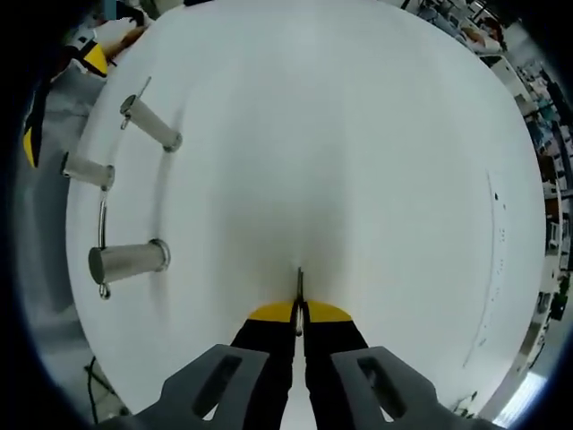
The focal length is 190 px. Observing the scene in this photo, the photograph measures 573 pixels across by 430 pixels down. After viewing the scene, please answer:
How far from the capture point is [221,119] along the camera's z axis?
4.96 inches

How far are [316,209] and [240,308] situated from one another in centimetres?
8.7

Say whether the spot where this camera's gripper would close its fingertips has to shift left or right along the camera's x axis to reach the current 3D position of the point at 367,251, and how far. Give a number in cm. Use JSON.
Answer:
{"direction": "right", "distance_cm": 4.7}

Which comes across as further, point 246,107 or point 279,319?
point 246,107

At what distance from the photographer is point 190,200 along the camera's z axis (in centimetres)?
12.1

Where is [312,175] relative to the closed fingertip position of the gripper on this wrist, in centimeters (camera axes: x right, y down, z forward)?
(0.7, -9.2, 0.1)

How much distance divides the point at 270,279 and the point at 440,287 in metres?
0.152

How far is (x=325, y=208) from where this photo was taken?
0.413ft

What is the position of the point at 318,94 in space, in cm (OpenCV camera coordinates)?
(1.9, -10.3, 13.2)

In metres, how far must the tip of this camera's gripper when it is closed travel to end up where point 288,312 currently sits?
0.039

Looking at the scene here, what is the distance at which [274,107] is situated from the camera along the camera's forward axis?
5.07 inches

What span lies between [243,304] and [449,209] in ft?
0.629

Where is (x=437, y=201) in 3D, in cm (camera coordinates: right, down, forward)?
(12.5, -1.6, 13.2)

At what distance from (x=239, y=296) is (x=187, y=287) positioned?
0.041m

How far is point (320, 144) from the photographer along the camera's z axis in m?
0.129

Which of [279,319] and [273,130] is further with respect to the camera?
[273,130]

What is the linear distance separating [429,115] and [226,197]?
20.9cm

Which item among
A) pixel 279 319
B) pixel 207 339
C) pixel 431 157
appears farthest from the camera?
pixel 431 157

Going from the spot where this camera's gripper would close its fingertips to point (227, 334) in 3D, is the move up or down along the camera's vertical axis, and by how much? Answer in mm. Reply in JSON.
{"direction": "down", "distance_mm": 24}

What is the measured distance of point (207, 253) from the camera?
0.119 m

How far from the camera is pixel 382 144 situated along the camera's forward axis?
5.19 inches

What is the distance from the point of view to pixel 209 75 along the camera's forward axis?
12.8 cm

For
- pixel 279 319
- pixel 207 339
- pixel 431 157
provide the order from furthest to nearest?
pixel 431 157 > pixel 207 339 > pixel 279 319

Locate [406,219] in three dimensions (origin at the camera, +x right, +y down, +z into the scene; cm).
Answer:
(8.6, 0.1, 12.9)

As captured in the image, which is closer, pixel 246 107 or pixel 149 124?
pixel 149 124

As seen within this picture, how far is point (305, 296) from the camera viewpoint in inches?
4.77

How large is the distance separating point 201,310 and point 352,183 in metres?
0.144
